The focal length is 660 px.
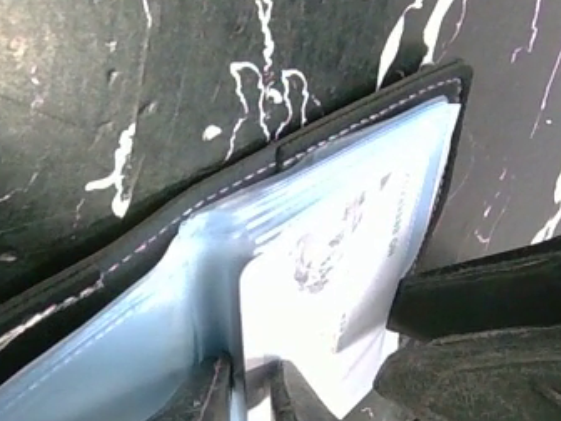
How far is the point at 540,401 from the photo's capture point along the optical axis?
144mm

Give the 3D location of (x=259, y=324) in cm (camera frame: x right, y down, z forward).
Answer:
(-0.4, 2.4, 13.5)

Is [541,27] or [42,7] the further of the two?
[541,27]

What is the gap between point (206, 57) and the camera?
11.0 cm

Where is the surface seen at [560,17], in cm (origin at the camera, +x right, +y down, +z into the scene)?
(7.9, -5.4, 19.6)

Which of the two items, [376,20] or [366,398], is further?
[366,398]

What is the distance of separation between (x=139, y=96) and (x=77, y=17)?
0.053 ft

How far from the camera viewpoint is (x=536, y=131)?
0.22 metres

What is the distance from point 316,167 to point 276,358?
0.04m

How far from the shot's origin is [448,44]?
0.16 m

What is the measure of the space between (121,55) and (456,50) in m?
0.10

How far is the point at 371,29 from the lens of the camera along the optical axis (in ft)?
0.45

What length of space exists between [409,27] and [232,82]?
0.163ft

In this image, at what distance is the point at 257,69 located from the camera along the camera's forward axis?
119mm

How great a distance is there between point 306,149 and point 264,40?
0.03 meters

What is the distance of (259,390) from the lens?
0.484ft

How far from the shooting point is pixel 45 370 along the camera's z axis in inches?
4.19

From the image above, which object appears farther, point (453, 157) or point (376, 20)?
point (453, 157)

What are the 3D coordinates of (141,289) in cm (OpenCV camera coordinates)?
(-2.5, 1.4, 11.5)

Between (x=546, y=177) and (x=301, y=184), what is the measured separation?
155mm

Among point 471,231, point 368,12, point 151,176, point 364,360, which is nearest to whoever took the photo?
point 151,176

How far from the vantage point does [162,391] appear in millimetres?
131

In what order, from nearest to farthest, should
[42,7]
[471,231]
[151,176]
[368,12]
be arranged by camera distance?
[42,7] < [151,176] < [368,12] < [471,231]
